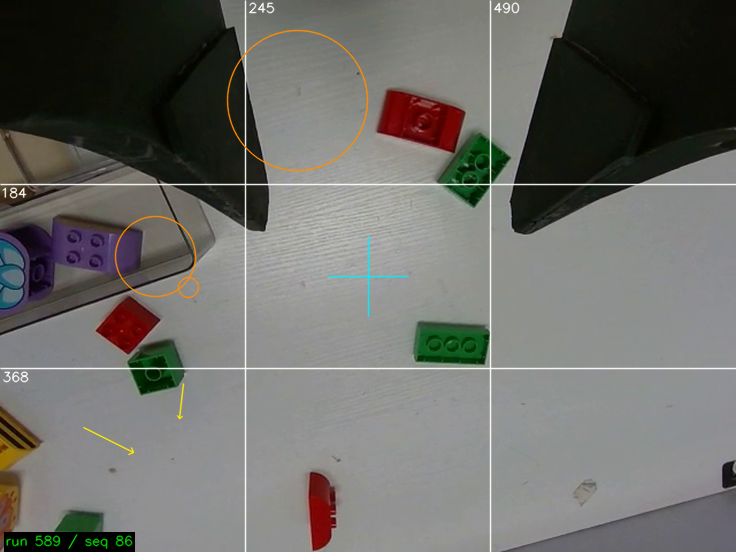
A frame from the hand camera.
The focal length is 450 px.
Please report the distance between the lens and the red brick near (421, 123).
Approximately 0.339 metres.
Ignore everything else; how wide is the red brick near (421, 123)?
Approximately 0.033 metres.
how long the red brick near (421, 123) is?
Approximately 0.059 metres.
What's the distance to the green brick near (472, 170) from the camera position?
Approximately 0.352 metres.
